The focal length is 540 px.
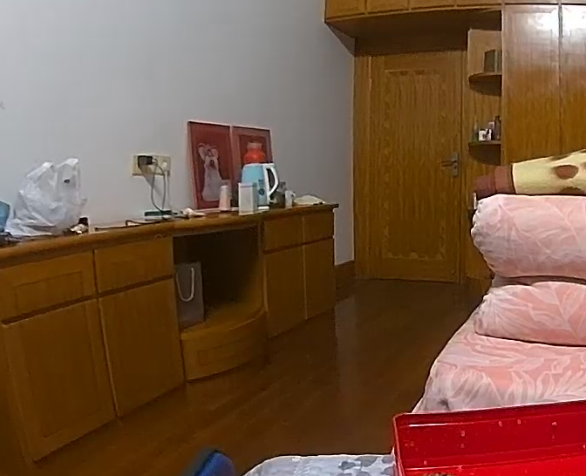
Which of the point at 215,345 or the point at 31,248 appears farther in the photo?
the point at 215,345

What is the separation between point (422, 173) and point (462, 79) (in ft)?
2.60

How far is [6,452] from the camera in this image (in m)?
1.42

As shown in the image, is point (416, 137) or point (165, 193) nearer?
point (165, 193)

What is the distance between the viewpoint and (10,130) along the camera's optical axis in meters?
1.79

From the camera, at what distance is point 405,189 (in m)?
4.10

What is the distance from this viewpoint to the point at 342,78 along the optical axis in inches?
162.84

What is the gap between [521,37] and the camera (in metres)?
3.13

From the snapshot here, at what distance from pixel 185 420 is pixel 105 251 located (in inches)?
24.90

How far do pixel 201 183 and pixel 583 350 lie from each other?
2.17 m

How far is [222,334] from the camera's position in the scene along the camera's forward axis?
84.35 inches

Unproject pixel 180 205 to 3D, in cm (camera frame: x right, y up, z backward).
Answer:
(-56.4, 16.7, -263.8)

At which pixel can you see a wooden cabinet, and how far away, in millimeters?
[115, 306], 1700 millimeters

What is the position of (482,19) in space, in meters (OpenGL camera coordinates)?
(1.254, 1.599, -3.444)

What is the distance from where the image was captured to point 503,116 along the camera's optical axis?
10.653 feet

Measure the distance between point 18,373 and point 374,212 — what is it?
328.2 cm

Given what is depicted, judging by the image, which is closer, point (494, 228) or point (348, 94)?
point (494, 228)

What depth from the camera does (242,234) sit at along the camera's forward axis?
2.47m
